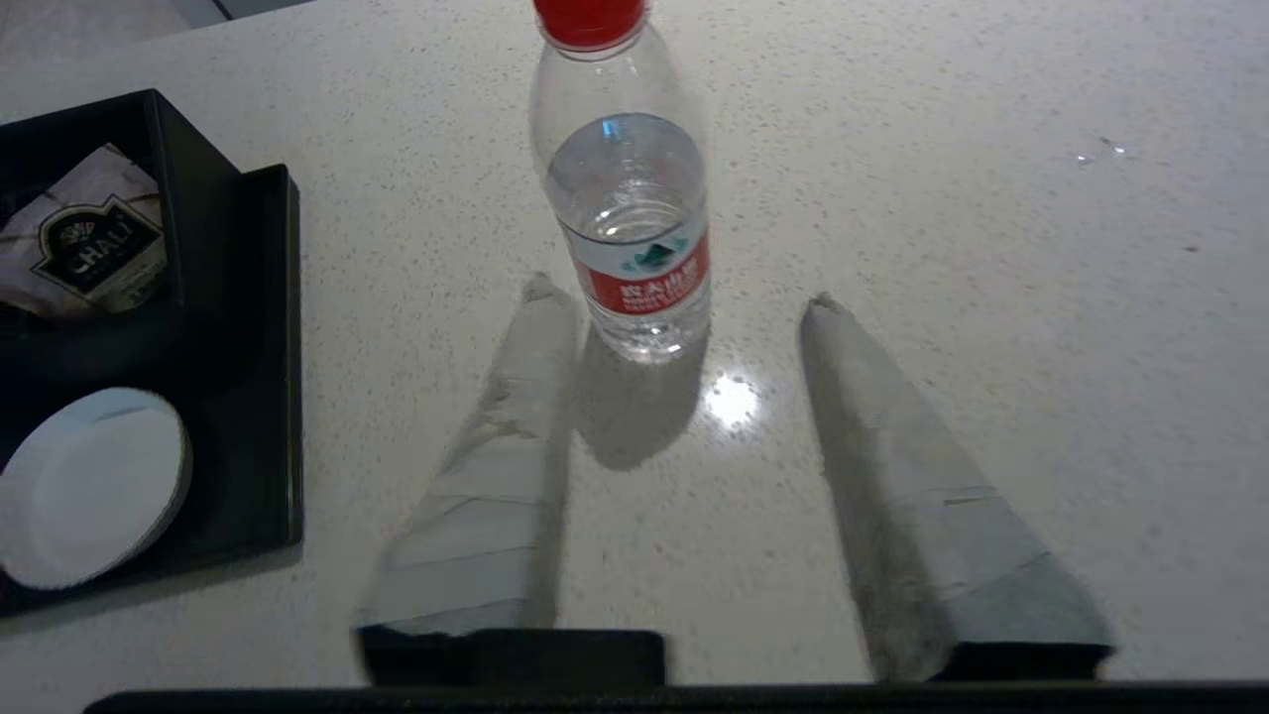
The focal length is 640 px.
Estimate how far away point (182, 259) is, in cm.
32.9
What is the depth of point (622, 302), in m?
0.28
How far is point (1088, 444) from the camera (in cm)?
31.0
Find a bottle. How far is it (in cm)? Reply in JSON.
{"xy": [629, 228], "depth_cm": 24.1}
